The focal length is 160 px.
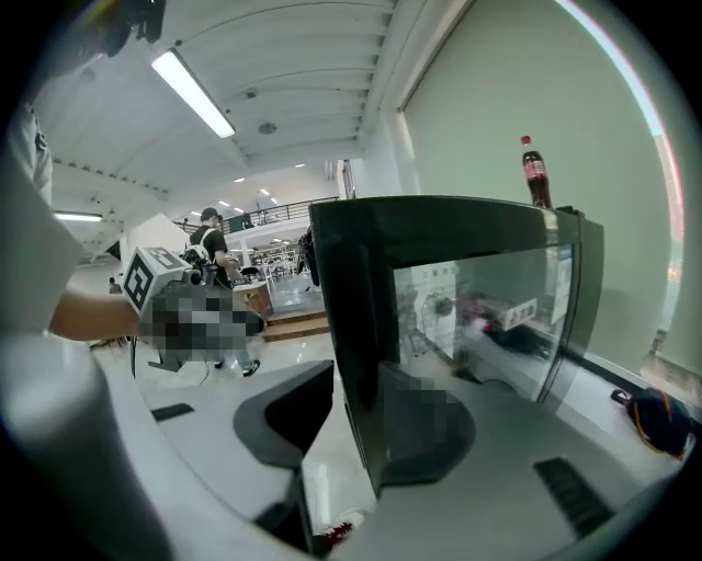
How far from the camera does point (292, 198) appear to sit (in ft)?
21.606

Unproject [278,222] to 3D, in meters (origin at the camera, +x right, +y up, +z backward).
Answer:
(-3.546, 2.700, -6.945)

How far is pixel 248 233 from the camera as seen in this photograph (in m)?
6.760

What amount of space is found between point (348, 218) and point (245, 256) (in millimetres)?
8241

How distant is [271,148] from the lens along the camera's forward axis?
2.037 m

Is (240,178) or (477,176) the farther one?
(240,178)

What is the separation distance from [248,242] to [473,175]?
8.452 metres

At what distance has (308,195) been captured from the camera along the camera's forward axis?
6649mm

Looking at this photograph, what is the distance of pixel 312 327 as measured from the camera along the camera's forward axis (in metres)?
2.248

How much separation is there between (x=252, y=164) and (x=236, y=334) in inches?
126.75

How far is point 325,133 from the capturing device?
1978 mm

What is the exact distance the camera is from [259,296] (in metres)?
2.314

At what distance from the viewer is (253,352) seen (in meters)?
1.892

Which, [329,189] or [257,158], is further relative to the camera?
[329,189]

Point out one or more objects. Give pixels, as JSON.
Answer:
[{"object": "door", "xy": [473, 308]}]

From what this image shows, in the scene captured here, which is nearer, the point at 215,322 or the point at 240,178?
the point at 215,322

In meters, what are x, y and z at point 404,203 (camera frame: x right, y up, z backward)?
(0.029, 0.047, -0.092)
